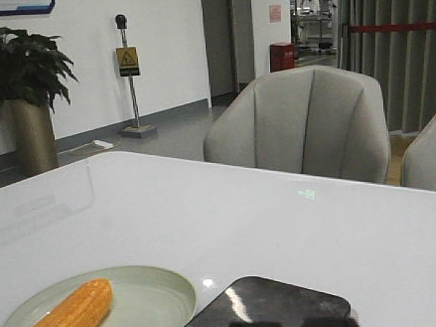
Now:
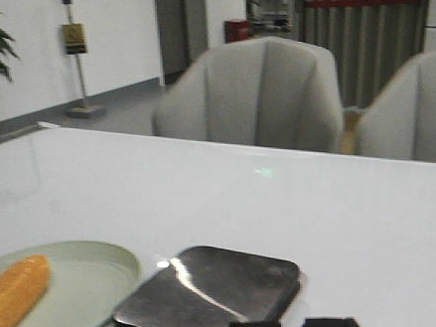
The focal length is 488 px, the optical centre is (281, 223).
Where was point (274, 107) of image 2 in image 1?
[321, 135]
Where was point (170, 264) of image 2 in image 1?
[225, 294]
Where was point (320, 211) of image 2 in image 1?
[367, 243]
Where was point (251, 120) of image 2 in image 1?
[298, 148]
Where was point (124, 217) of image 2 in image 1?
[178, 243]
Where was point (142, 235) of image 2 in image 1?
[195, 261]
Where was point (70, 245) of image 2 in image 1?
[130, 271]
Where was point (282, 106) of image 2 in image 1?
[329, 134]
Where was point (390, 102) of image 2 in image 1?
out of view
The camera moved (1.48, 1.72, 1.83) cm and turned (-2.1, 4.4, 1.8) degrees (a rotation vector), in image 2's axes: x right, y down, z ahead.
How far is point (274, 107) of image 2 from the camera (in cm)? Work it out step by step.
Match in image 1: (321, 135)
Lens distortion: small
Without the rotation = (321, 135) rotated by (2.1, -4.4, -1.8) degrees = (281, 116)
Disparity in y = 116 - 107 = 9 px, too small to triangulate
Estimated depth ≈ 123.4 cm
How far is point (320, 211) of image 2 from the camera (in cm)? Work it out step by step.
Match in image 1: (367, 243)
Lens distortion: small
Without the rotation = (367, 243) rotated by (2.1, -4.4, -1.8) degrees = (329, 223)
Disparity in y = 223 - 211 = 12 px
Pixels from centre = 223 - 223 = 0 px
Depth = (focal length · move down - pixels from centre · move ahead) / disparity = (488 · 1.72 - 0 · 1.83) / 12 = (839.36 - 0) / 12 = 839.36 / 12 = 69.9 cm
